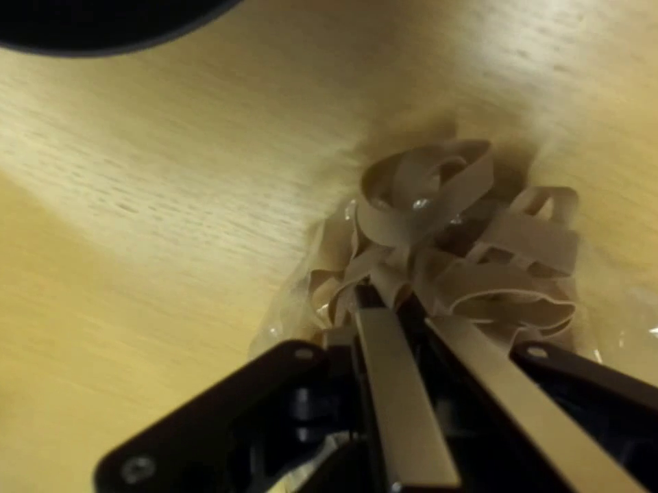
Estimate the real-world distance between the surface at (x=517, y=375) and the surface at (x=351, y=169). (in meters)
0.121 m
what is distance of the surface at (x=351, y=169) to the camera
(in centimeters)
20.8 cm
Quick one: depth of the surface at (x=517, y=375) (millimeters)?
106 mm
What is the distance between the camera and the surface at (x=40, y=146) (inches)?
8.5 in
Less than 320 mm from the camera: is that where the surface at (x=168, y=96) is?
yep
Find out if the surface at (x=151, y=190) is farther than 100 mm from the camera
yep
